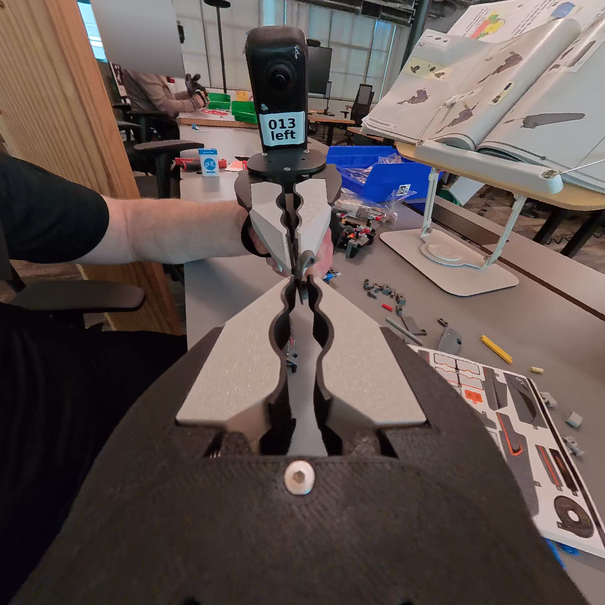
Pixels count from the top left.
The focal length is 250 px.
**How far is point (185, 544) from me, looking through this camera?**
4.1cm

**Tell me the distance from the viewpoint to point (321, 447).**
21.7cm

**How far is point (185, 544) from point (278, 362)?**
4.5cm

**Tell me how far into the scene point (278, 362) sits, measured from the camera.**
7.9cm

